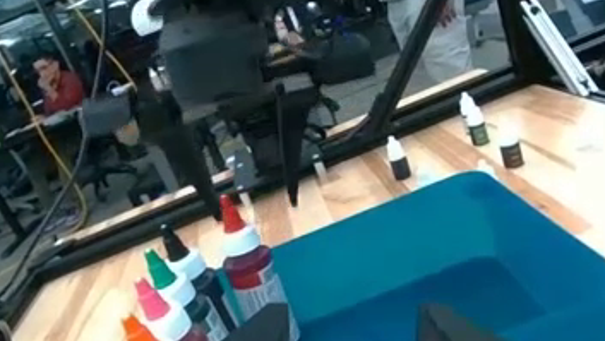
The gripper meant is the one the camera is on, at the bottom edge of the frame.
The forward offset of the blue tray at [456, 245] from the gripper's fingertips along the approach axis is 30.1 centimetres.
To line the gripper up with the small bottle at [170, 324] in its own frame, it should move 8.5 centimetres left and 9.5 centimetres down.
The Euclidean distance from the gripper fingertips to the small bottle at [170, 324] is 21.4 centimetres.
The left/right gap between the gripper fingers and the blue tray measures 10.4 centimetres right.
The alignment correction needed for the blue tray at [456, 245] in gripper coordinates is 10.4 centimetres right and 9.9 centimetres down.
